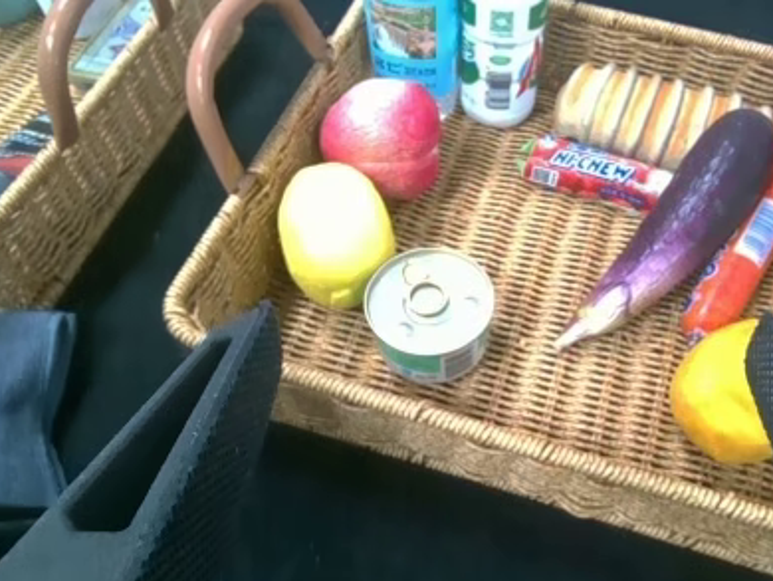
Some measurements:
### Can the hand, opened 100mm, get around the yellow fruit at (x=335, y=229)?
Yes

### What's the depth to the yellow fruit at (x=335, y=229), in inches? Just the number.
13.2

